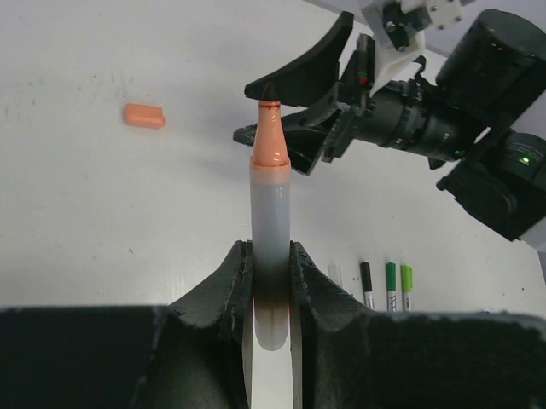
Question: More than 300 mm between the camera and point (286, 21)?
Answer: Yes

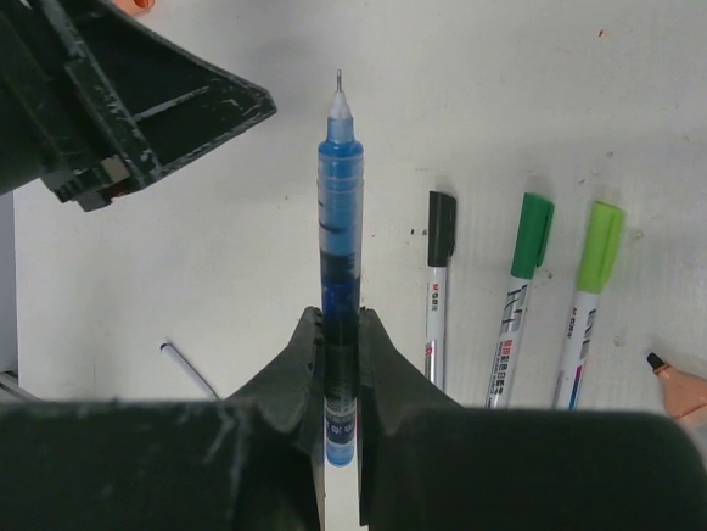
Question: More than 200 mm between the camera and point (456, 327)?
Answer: Yes

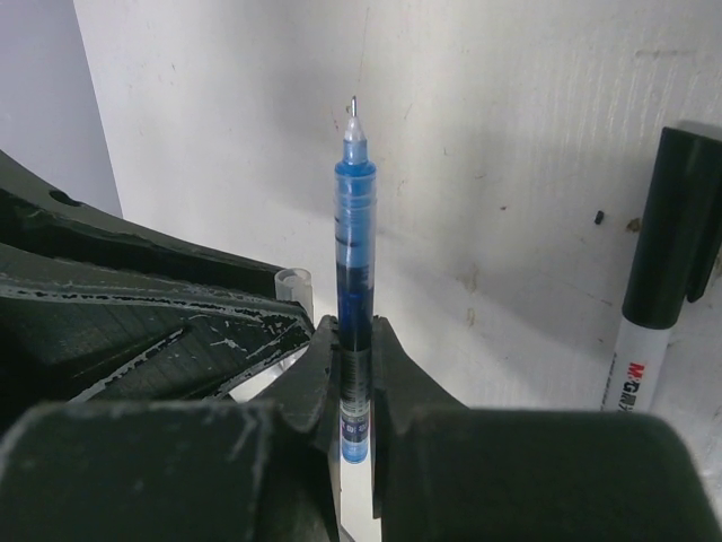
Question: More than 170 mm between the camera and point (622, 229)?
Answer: No

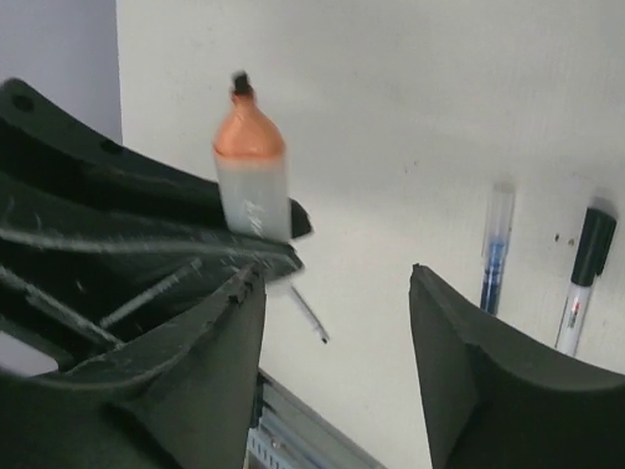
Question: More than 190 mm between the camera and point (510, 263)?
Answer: Yes

